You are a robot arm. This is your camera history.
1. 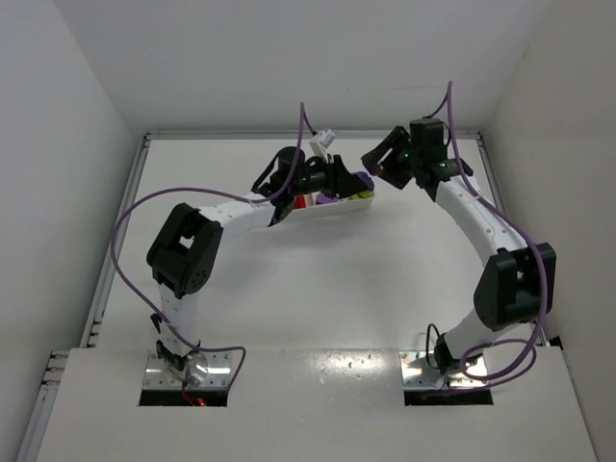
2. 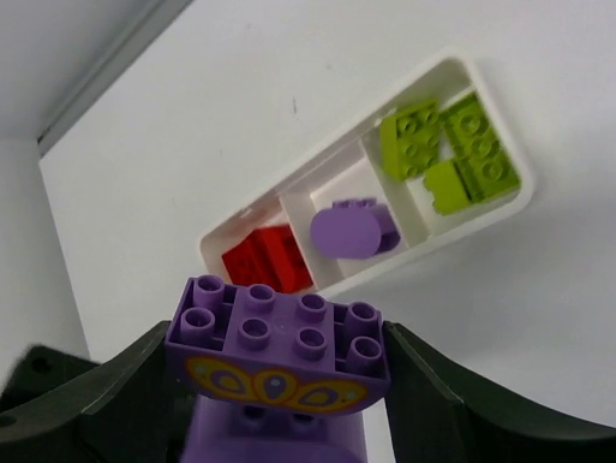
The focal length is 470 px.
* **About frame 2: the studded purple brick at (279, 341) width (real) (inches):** 1.3
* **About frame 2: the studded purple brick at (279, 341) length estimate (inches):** 2.4
